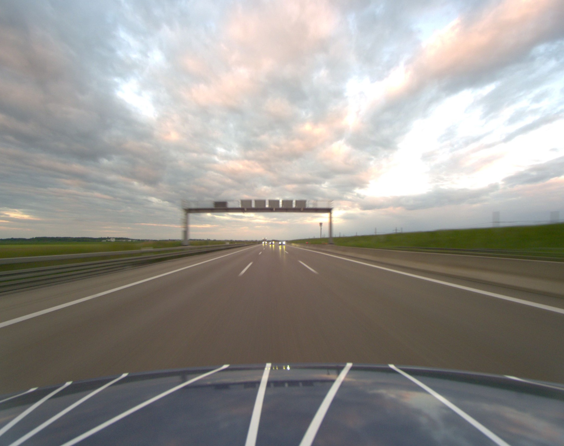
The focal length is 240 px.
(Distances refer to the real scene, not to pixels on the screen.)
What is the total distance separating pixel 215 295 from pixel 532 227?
41.2m

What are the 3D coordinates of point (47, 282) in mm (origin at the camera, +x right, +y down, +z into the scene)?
(-9135, 2269, 8628)

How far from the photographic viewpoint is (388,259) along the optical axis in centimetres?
1447

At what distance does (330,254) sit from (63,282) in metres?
20.7

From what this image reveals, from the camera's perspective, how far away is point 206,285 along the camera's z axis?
902cm

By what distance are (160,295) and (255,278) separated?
4084 mm

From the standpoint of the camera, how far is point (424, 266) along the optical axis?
11.0m

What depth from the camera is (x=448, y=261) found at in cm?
969

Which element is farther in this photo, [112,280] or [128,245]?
[128,245]

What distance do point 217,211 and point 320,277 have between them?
24.3 meters

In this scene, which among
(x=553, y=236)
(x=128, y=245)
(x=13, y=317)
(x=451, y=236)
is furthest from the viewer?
(x=451, y=236)

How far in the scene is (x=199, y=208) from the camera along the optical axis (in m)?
31.6

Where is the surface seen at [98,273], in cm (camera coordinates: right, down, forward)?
(-934, 257, 1147)

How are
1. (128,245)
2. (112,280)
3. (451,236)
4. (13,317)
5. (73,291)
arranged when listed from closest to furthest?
(13,317)
(73,291)
(112,280)
(128,245)
(451,236)

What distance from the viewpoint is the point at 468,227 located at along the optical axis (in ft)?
144

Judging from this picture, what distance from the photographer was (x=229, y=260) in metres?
20.5

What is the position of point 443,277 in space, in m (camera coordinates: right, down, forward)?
(6.32, 2.14, 9.61)

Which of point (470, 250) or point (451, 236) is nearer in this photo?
point (470, 250)

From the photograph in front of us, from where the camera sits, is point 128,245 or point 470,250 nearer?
point 128,245

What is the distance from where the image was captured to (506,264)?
7531mm

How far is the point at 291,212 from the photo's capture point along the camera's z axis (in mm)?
32789

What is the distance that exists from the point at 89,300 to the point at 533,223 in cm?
4722

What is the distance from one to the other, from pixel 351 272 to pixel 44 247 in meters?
16.4
